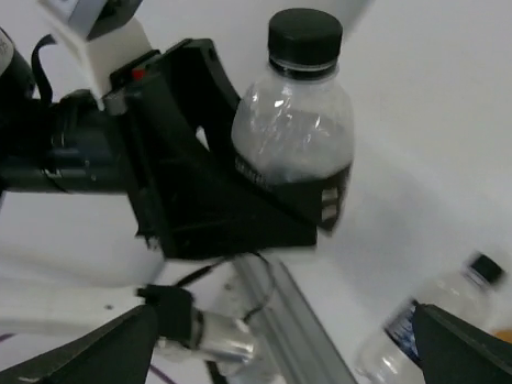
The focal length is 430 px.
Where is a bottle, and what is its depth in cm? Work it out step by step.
Pixel: (295, 122)
Opposite edges: (292, 9), (292, 180)
Span in the image = 180 - 9 = 171 px
True span ≈ 8.2 cm
Distance = focal length × true span / span in the image = 430 × 8.2 / 171 = 20.6 cm
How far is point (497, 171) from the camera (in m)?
0.42
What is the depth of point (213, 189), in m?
0.22
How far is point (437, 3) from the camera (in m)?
0.56
